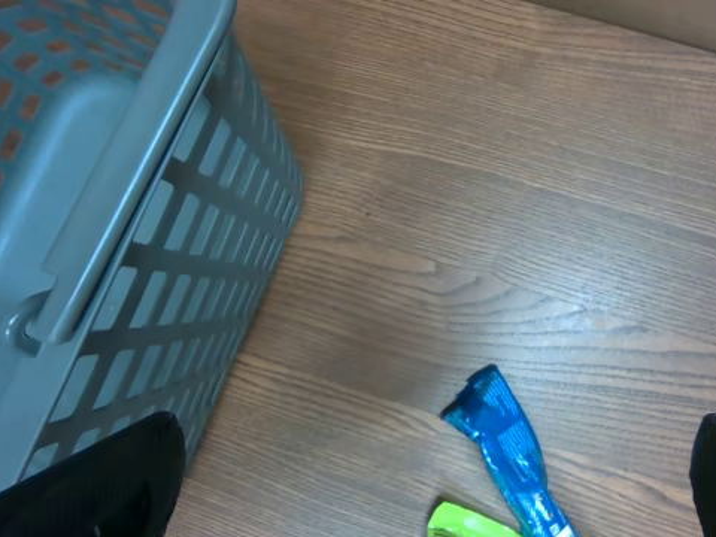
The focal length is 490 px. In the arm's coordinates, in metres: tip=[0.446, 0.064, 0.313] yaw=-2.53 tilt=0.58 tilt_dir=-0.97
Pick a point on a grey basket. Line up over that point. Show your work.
Grey basket: at (127, 179)
Going straight down, the gripper lands at: (427, 353)
Error right in the image ~ -0.094 m
Error up in the image ~ 0.067 m
Image right, in the arm's axes = (cos(yaw), sin(yaw)) = (cos(-2.53), sin(-2.53)) = (-0.819, -0.574)
Image up, in the arm's axes = (-sin(yaw), cos(yaw)) = (0.574, -0.819)
Move = error right * image right + error up * image up = -0.094 * (-0.819, -0.574) + 0.067 * (0.574, -0.819) = (0.115, -0.001) m
Target = tip + move = (0.446, 0.064) + (0.115, -0.001) = (0.561, 0.063) m
Distance to move = sqrt(0.115**2 + (-0.001)**2) = 0.115 m
Lined up before the move (within 0.02 m)? 0.115 >= 0.02, so no
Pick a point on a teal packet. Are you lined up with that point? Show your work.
Teal packet: at (485, 415)
Going straight down, the gripper lands at: (427, 353)
Error right in the image ~ 0.046 m
Error up in the image ~ -0.047 m
Image right, in the arm's axes = (cos(yaw), sin(yaw)) = (cos(-2.53), sin(-2.53)) = (-0.819, -0.574)
Image up, in the arm's axes = (-sin(yaw), cos(yaw)) = (0.574, -0.819)
Move = error right * image right + error up * image up = 0.046 * (-0.819, -0.574) + (-0.047) * (0.574, -0.819) = (-0.065, 0.012) m
Target = tip + move = (0.446, 0.064) + (-0.065, 0.012) = (0.381, 0.076) m
Distance to move = sqrt((-0.065)**2 + 0.012**2) = 0.066 m
Lined up (within 0.02 m)? 0.066 >= 0.02, so no
